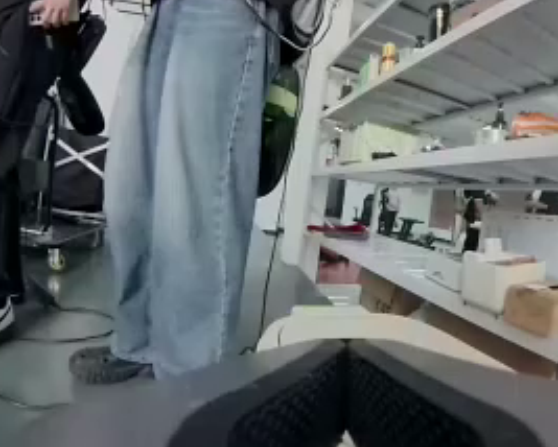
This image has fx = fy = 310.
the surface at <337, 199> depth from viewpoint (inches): 296.7
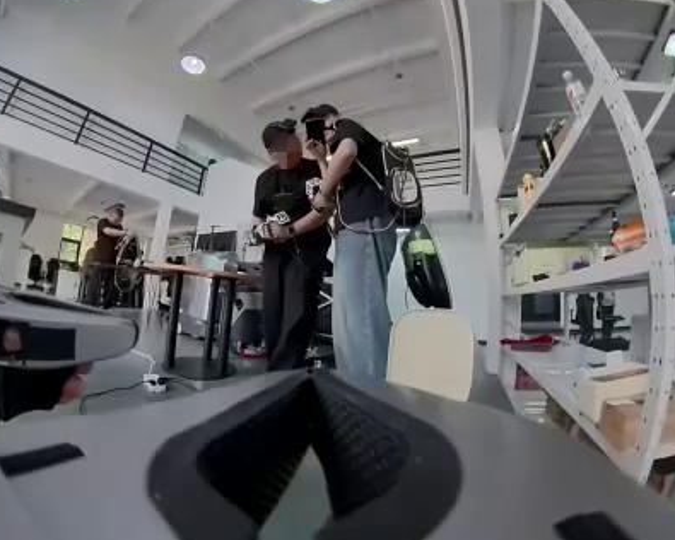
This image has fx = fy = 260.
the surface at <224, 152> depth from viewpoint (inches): 231.5
